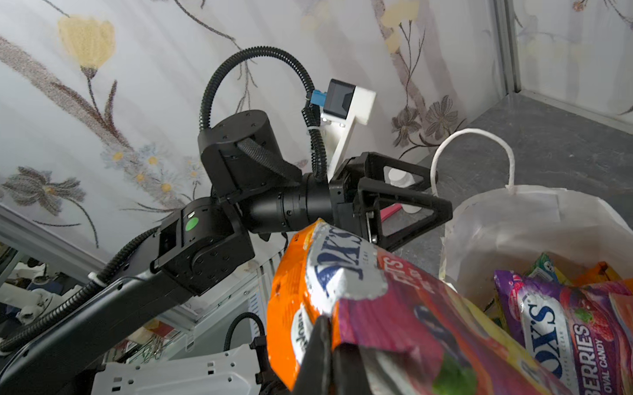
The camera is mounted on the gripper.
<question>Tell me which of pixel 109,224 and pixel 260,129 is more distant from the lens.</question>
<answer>Pixel 109,224.</answer>
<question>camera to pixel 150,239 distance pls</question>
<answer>12.8 in.</answer>
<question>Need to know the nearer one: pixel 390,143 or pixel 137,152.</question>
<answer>Pixel 137,152.</answer>
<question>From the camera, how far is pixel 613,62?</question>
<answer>19.5 in.</answer>
